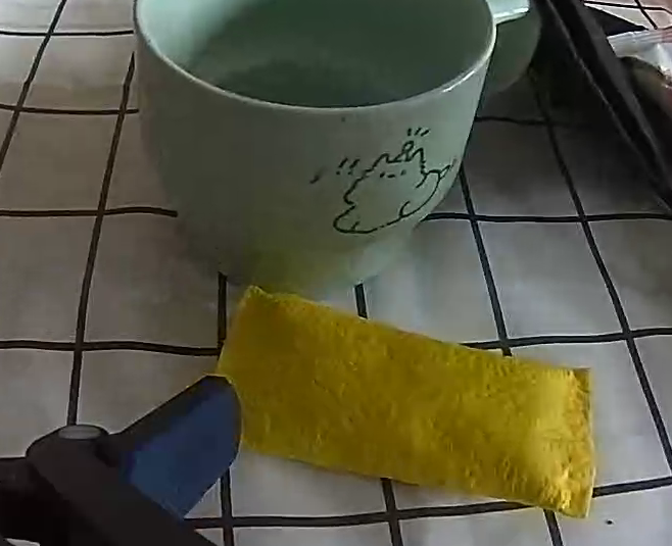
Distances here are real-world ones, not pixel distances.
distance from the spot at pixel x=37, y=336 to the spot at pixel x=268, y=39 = 10.6cm
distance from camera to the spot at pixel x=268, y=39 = 21.5cm
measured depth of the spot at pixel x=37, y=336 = 19.3cm
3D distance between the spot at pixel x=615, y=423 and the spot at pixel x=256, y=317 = 9.8cm
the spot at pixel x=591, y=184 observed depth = 25.1cm
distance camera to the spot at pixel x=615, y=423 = 19.2cm
